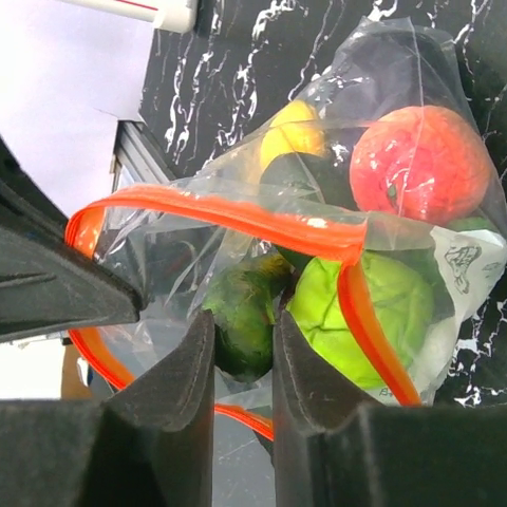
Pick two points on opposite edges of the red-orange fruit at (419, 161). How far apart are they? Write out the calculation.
True size ~ 6.4 cm
Edge pixels: (354, 149), (489, 175)
Size in pixels = sqrt((489 - 354)**2 + (175 - 149)**2) = 137 px
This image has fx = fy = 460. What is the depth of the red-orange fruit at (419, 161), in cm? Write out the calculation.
Depth = focal length * true size / size in pixels = 460 * 6.4 / 137 = 21.5 cm
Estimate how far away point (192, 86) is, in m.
0.56
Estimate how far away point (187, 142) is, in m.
0.58
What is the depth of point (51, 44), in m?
0.62
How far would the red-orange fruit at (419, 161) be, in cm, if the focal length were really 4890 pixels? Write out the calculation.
Depth = focal length * true size / size in pixels = 4890 * 6.4 / 137 = 228.4 cm
